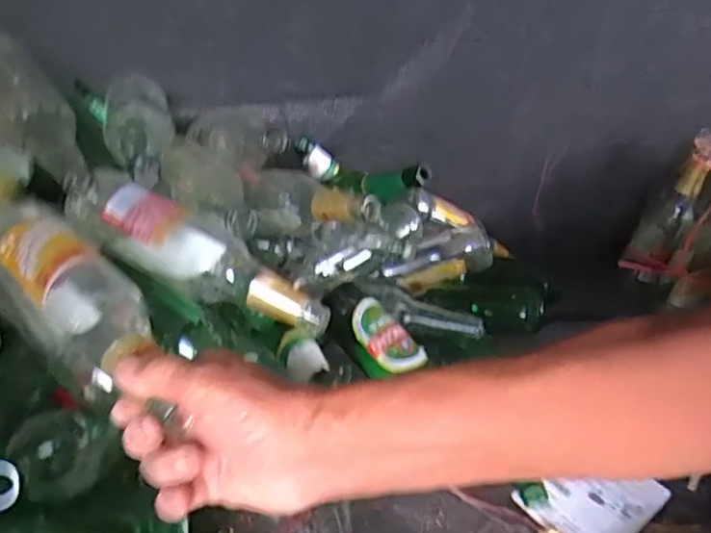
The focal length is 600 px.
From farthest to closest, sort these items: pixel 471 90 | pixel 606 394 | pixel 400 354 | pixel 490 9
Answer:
pixel 471 90
pixel 490 9
pixel 400 354
pixel 606 394

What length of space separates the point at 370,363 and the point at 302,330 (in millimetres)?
177

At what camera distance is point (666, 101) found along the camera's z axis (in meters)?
1.018

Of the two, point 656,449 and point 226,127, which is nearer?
point 656,449

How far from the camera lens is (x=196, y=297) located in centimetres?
56.0

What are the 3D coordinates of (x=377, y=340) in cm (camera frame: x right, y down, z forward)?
(2.5, 8.4, 68.2)

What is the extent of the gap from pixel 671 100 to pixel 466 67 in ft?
1.142

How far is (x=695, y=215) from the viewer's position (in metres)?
0.932

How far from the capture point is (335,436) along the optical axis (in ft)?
1.038

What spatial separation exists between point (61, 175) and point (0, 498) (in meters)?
0.300

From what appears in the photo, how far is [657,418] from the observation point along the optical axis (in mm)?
309

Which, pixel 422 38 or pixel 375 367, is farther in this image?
pixel 422 38

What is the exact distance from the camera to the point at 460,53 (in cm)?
102.6

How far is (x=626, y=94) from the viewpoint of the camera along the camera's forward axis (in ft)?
3.327

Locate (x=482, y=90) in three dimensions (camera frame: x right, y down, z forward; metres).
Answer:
(0.234, -0.325, 1.112)

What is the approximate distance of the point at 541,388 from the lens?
1.024 feet

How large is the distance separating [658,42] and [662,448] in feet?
2.608

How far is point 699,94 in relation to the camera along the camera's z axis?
1.007 metres

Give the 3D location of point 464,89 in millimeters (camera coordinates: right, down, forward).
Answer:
(202, -326, 1109)

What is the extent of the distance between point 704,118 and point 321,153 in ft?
2.282

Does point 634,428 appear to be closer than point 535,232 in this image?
Yes

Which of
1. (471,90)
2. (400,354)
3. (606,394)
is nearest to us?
(606,394)

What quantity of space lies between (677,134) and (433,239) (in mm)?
533
